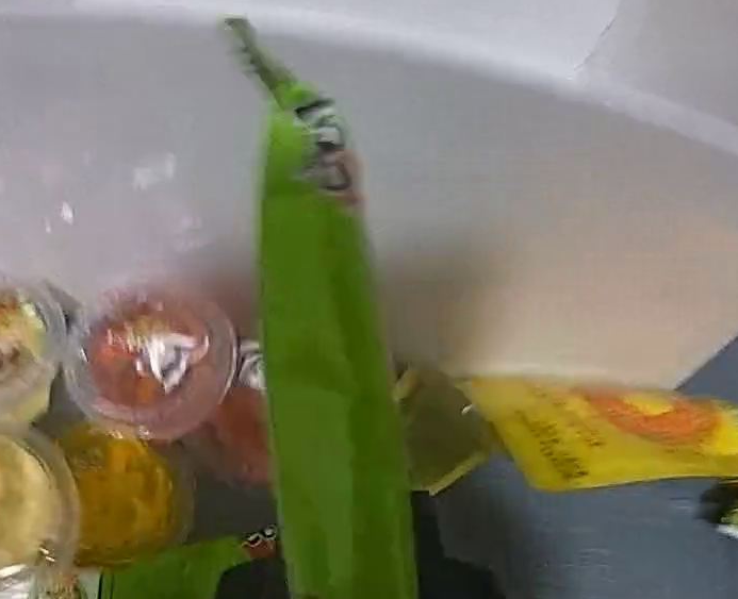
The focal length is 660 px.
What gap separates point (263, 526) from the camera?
17.2cm

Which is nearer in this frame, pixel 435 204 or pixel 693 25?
pixel 435 204

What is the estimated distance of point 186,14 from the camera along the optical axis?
109 millimetres

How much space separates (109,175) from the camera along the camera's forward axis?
145mm

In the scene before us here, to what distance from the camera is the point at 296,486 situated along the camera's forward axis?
74 mm

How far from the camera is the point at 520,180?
137 mm

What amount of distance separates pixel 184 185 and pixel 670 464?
131 mm

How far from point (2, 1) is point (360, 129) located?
0.079 metres

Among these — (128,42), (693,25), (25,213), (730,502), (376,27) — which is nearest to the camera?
(128,42)

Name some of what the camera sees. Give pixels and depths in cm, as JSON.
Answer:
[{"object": "green seaweed packet", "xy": [333, 413], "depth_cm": 7.4}]

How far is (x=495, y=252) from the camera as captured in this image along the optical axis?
0.519 feet

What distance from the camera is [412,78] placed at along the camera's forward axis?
0.118 meters

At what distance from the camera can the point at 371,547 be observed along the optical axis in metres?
0.072

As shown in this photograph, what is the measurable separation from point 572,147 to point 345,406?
82 mm

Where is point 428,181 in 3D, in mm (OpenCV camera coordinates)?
(13, -26, 140)

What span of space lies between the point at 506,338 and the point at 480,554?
0.210ft

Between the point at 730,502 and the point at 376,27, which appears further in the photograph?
the point at 376,27

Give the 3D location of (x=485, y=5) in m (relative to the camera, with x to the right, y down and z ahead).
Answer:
(0.058, -0.147, 0.301)
